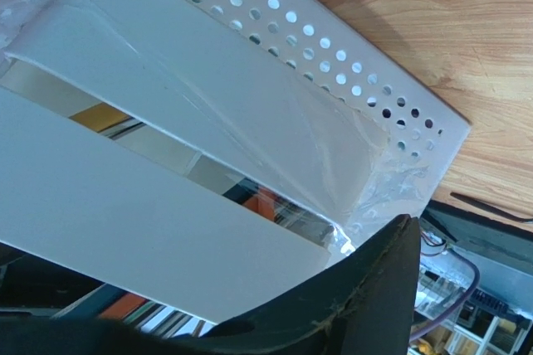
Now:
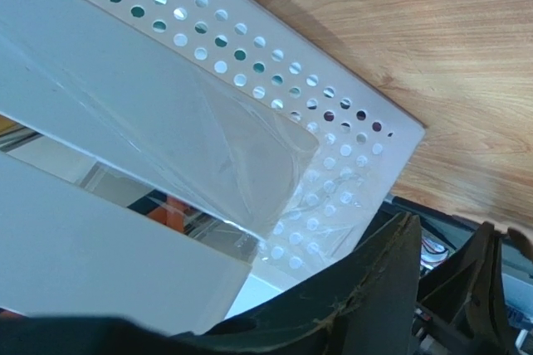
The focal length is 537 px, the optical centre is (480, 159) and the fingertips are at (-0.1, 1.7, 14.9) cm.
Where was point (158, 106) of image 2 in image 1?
[252, 103]
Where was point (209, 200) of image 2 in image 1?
[297, 190]
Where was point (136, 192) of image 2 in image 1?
[231, 181]
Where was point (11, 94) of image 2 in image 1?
[122, 87]
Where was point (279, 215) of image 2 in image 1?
[354, 205]
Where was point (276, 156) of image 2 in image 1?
[353, 151]
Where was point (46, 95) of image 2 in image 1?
[158, 92]
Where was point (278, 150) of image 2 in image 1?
[356, 146]
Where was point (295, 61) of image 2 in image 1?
[357, 61]
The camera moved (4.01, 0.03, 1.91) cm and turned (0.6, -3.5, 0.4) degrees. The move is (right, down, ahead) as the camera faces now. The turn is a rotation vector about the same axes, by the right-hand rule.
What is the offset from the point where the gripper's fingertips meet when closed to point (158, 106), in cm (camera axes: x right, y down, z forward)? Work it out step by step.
In image 1: (252, 103)
Lens distortion: small
Without the rotation = (252, 103) rotated by (-0.6, 3.5, -0.4) degrees = (290, 111)
Disparity in x = 290 - 158 = 132 px
Pixels from centre = 290 - 480 = -190 px
Depth = (focal length * move right - pixels from centre * move ahead) / disparity = (537 * 4.01 - (-190) * 1.91) / 132 = (2153.37 - (-362.9)) / 132 = 2516.27 / 132 = 19.1 cm
Right of the camera = (x - centre x) * depth / focal length = (158 - 480) * 19.1 / 537 = -11.5 cm
Down from the camera = (y - centre y) * depth / focal length = (106 - 159) * 19.1 / 537 = -1.9 cm
Offset = (right, down, depth) - fingertips = (-11.5, -1.9, 19.1) - (-0.1, 1.7, 14.9) = (-11.4, -3.6, 4.2) cm
Between the fingers? no
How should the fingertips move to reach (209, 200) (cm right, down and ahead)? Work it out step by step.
In image 1: (297, 190)
Lens distortion: small
Without the rotation = (297, 190) rotated by (-0.6, 3.5, -0.4) degrees = (333, 196)
Disparity in x = 333 - 209 = 124 px
Pixels from centre = 333 - 480 = -147 px
Depth = (focal length * move right - pixels from centre * move ahead) / disparity = (537 * 4.01 - (-147) * 1.91) / 124 = (2153.37 - (-280.77)) / 124 = 2434.14 / 124 = 19.6 cm
Right of the camera = (x - centre x) * depth / focal length = (209 - 480) * 19.6 / 537 = -9.9 cm
Down from the camera = (y - centre y) * depth / focal length = (200 - 159) * 19.6 / 537 = 1.5 cm
Offset = (right, down, depth) - fingertips = (-9.9, 1.5, 19.6) - (-0.1, 1.7, 14.9) = (-9.8, -0.2, 4.7) cm
Between the fingers? no
